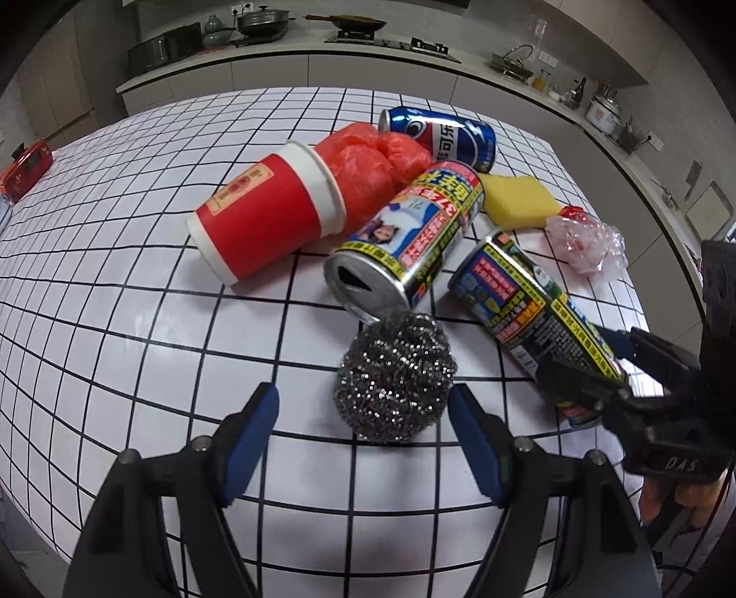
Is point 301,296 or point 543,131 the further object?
point 543,131

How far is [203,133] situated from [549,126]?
1.84 meters

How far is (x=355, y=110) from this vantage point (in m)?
0.31

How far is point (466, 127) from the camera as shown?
201 mm

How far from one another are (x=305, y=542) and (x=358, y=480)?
4.7cm

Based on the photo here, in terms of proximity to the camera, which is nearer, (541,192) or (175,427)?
(175,427)

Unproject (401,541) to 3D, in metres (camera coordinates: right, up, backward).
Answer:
(0.024, -0.121, -0.112)

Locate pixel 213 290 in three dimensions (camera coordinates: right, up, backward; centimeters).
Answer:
(-9.5, 1.6, -16.9)

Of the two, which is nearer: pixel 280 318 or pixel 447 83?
pixel 280 318

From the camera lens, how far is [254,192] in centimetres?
13.8

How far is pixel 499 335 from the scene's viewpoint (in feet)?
0.51

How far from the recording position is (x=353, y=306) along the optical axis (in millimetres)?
164

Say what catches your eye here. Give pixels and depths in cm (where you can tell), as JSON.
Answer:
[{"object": "crumpled clear bag", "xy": [587, 239]}, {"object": "blue pepsi can", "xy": [442, 138], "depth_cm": 20.4}, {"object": "white grid-patterned table", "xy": [115, 285]}, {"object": "steel wool scrubber", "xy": [396, 373], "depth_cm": 11.5}, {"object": "red plastic bag", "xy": [368, 161], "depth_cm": 16.5}, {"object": "red paper cup", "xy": [267, 221], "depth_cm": 14.3}]

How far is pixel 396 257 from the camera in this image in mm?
135

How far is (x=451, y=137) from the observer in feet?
0.67

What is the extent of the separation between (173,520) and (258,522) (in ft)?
0.18

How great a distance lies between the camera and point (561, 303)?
0.13 meters

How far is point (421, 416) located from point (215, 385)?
4.40 inches
